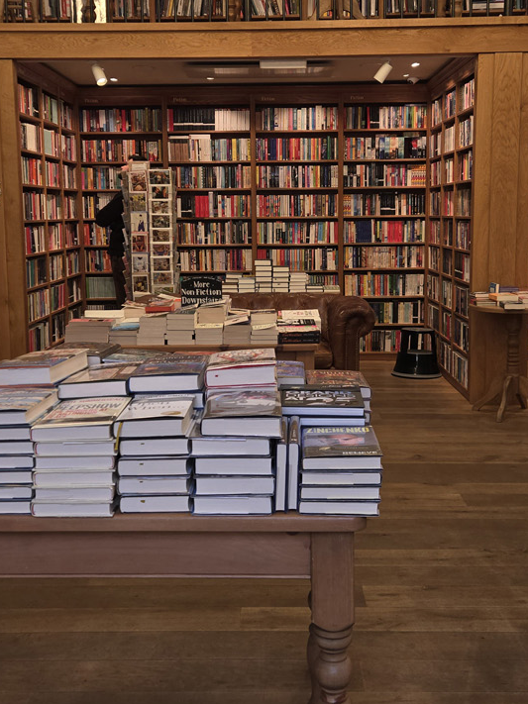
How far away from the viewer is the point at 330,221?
7.92m

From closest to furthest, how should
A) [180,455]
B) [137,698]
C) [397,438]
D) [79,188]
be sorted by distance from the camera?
[180,455], [137,698], [397,438], [79,188]

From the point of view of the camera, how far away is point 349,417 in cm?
183

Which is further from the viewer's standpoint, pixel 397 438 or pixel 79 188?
pixel 79 188

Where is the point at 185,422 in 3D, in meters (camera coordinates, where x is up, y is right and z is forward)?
(-0.14, -0.16, 1.72)

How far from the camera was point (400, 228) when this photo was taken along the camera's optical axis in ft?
26.1

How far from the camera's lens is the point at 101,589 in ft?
10.3

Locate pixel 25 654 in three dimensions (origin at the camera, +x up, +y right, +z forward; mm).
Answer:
(-942, -742, 2631)

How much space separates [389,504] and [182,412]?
96.5 inches

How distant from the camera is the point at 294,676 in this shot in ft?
8.06

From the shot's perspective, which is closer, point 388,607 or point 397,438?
point 388,607

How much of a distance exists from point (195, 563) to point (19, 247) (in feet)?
15.5

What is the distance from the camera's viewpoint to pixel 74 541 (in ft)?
5.59

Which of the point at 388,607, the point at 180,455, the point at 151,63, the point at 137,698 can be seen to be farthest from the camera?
the point at 151,63

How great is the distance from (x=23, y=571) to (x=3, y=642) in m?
1.17

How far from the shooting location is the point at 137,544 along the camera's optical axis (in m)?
1.69

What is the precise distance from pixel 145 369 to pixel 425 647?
1.33 m

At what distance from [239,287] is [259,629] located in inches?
179

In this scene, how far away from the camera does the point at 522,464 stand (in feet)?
15.1

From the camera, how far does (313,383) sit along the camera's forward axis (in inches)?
82.1

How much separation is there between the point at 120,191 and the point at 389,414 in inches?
138

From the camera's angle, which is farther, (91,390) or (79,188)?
(79,188)

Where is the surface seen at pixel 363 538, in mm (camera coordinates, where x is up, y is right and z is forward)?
(-804, 429, 3620)
